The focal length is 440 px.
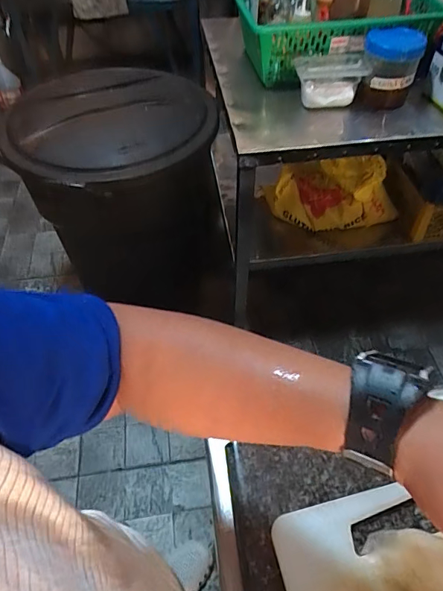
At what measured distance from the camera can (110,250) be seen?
4.370ft

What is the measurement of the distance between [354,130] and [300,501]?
0.919 metres

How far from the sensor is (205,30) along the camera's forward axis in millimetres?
1539

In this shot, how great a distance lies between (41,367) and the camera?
0.251 metres

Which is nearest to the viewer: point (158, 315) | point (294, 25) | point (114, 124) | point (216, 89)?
point (158, 315)

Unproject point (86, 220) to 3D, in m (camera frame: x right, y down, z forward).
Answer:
(-0.356, -0.197, 1.154)

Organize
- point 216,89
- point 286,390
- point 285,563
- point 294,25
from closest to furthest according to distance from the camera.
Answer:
point 286,390, point 285,563, point 294,25, point 216,89

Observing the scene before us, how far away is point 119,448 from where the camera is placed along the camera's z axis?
1348mm

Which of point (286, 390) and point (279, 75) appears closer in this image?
point (286, 390)

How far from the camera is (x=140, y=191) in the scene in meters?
1.013

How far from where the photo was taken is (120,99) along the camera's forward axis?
1.185m

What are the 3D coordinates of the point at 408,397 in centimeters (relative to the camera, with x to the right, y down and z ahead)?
(9.8, 5.3, 23.2)

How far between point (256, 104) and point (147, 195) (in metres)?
0.404

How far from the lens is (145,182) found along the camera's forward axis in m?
1.003

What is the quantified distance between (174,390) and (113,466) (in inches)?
46.06

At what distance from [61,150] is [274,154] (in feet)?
1.674

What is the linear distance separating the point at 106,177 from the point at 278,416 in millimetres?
869

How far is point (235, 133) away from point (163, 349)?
0.857 m

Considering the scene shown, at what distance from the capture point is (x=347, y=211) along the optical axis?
1307 millimetres

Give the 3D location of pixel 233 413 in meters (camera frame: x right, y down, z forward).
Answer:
(0.007, 0.073, 0.277)

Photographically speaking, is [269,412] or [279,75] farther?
[279,75]

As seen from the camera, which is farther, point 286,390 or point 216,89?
point 216,89

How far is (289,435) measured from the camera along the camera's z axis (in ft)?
0.863
